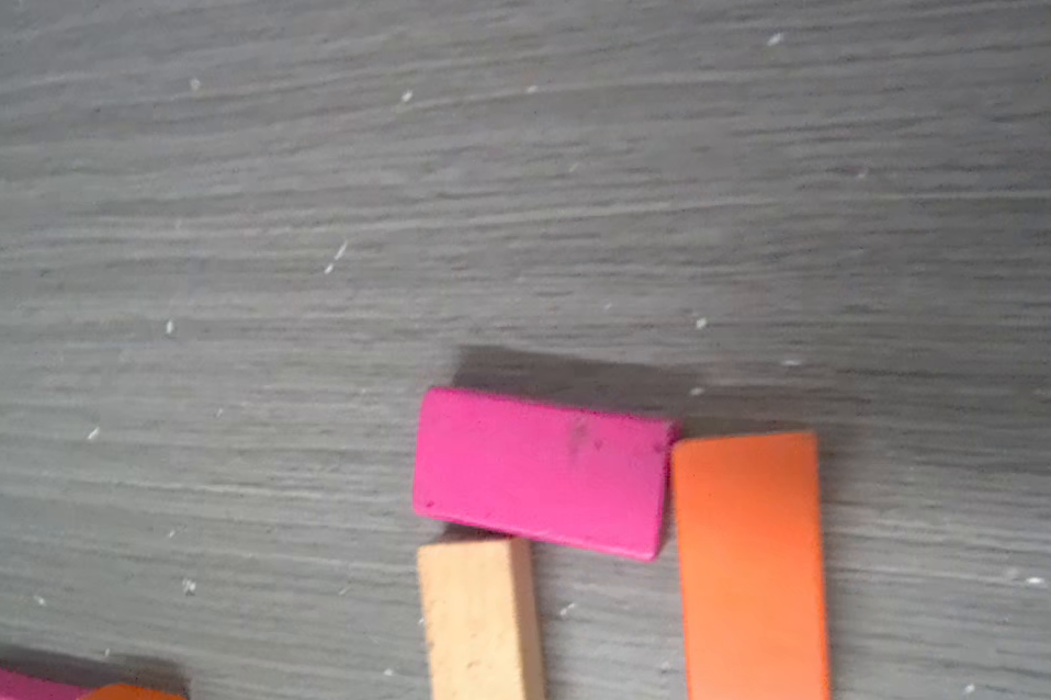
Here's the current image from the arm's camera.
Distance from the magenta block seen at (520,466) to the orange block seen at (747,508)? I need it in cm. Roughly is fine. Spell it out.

five centimetres

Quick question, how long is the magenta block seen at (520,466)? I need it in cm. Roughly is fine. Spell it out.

six centimetres

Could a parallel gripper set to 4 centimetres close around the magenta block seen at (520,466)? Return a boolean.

true

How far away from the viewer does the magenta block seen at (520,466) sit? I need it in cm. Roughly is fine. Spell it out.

seventeen centimetres

